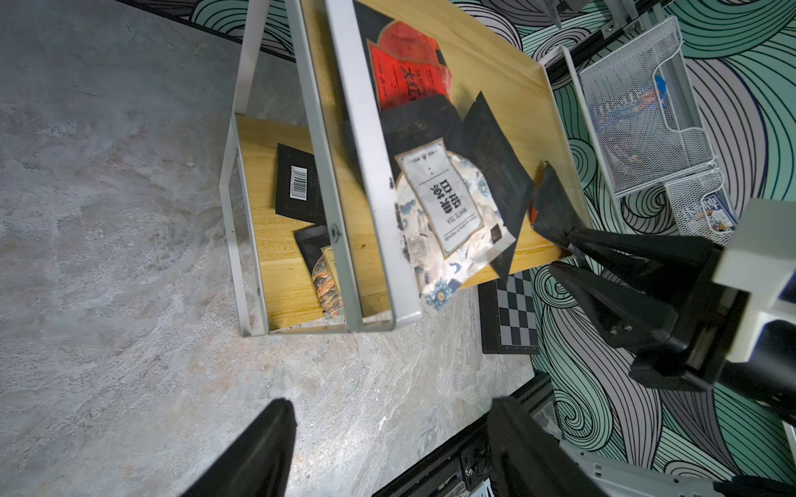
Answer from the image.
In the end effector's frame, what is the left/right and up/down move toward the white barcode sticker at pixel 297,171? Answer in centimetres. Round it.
Left 10cm; up 3cm.
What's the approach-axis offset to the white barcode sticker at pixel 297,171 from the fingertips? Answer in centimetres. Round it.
23cm.
